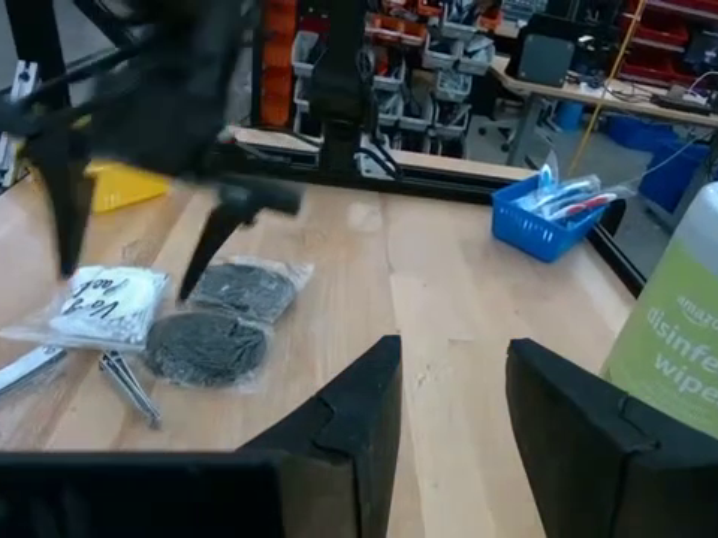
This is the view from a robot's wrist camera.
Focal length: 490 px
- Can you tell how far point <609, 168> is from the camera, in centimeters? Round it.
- Roughly 341 centimeters.
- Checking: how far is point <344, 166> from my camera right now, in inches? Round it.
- Roughly 27 inches.
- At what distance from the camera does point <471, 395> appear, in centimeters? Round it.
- Roughly 39 centimeters.
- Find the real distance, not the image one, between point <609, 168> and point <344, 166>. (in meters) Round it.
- Roughly 3.37 meters.
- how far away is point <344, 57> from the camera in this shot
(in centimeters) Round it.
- Roughly 58 centimeters.
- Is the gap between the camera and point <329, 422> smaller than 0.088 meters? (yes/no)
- Yes.
